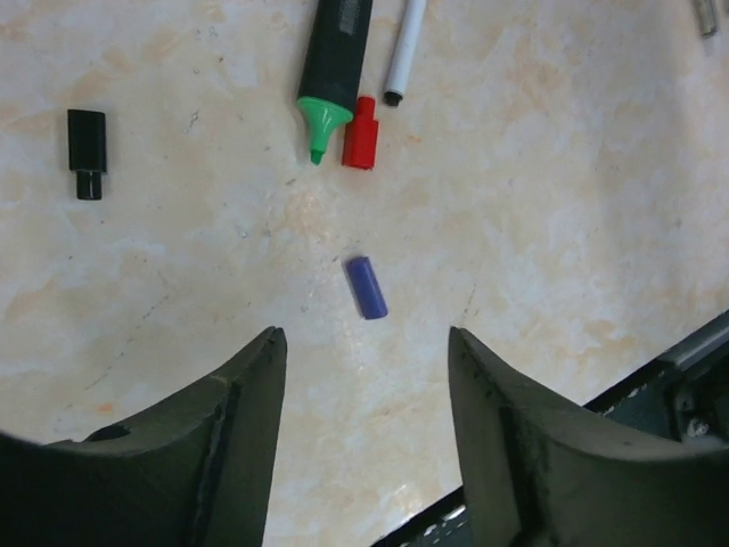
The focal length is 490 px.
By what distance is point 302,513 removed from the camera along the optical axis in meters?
0.242

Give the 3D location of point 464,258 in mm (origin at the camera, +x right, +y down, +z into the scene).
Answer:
(56, -9, 275)

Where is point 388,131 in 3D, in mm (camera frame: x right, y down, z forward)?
(13, -72, 251)

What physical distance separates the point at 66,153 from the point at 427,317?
183 mm

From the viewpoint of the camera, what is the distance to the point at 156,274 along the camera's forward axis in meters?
0.208

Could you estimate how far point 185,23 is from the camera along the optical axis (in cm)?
20.7

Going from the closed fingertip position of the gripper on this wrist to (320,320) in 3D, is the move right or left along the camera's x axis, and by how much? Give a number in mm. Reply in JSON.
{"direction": "left", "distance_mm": 22}

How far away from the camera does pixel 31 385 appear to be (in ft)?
0.627

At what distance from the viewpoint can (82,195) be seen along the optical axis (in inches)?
7.36

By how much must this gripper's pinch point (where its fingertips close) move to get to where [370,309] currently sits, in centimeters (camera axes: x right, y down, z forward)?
(0.3, -0.2, 9.5)

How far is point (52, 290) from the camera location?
0.631ft

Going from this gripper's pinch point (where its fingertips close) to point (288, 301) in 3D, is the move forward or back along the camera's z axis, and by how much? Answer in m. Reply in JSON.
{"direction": "forward", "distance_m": 0.084}

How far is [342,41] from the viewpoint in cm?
22.2

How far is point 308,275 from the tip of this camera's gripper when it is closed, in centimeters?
9.4

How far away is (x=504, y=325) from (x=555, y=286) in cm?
4.6

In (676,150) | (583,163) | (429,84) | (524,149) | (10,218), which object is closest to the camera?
(10,218)

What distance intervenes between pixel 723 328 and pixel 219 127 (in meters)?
0.393

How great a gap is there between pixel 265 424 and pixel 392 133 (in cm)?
18.2

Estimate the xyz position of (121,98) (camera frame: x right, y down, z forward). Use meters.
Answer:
(-0.099, -0.071, 0.199)

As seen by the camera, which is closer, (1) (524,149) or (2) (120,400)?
(2) (120,400)

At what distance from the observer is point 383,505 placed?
262 millimetres

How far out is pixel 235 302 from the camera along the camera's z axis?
0.732 ft

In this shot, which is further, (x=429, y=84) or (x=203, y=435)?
(x=429, y=84)

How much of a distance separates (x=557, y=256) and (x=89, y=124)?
25.9 centimetres

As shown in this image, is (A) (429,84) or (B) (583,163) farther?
(B) (583,163)

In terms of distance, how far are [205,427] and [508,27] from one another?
284mm

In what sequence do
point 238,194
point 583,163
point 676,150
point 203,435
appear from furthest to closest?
point 676,150 → point 583,163 → point 238,194 → point 203,435
